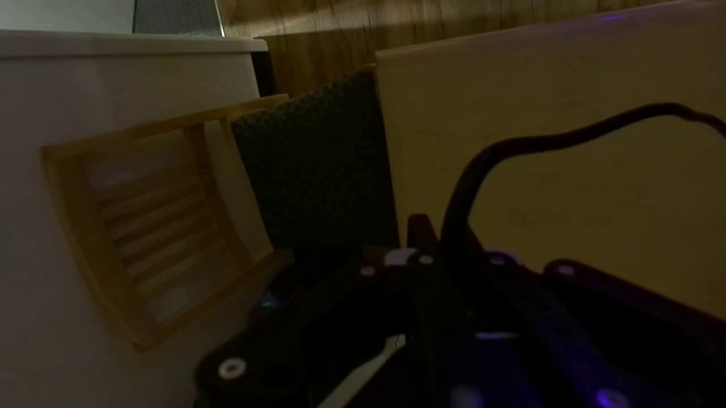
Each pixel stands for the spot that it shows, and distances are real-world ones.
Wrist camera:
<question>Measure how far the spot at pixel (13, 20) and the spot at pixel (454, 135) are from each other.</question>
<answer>136.8 centimeters</answer>
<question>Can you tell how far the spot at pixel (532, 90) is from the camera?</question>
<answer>56.8 centimeters</answer>
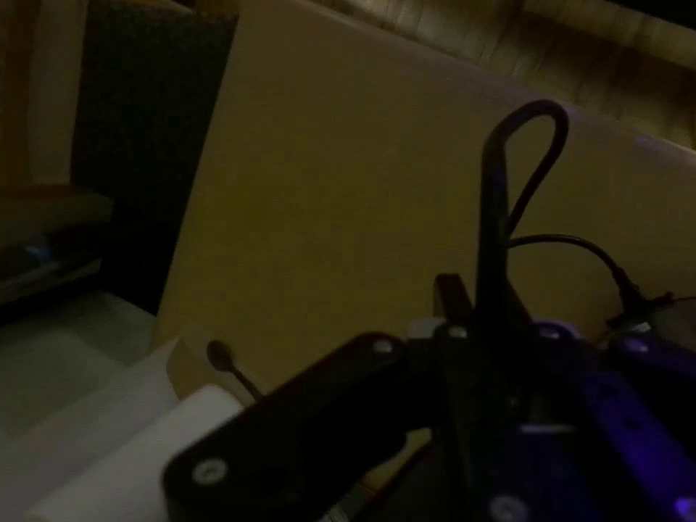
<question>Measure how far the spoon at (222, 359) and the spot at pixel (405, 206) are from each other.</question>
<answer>33.3 centimeters</answer>
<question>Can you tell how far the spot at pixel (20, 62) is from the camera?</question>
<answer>106.6 centimeters</answer>
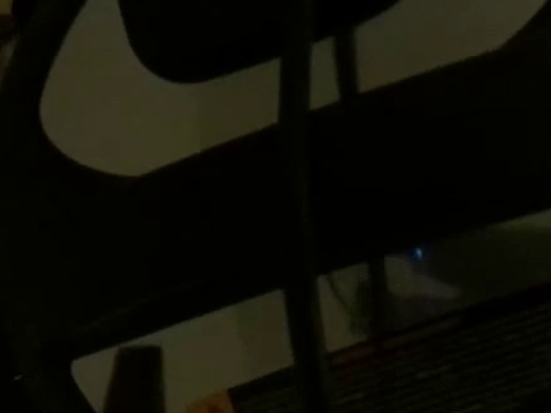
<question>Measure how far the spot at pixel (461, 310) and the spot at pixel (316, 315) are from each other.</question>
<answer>7.2 centimeters</answer>
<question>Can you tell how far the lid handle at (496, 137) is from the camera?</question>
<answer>26.2 centimeters</answer>
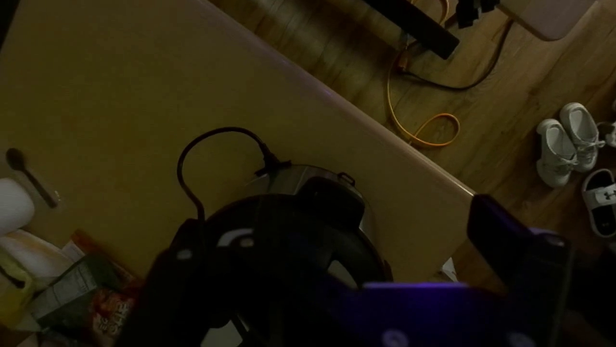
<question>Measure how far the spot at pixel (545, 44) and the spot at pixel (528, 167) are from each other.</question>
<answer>45.2 centimeters</answer>
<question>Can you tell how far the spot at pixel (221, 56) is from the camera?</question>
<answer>61.2 centimeters</answer>
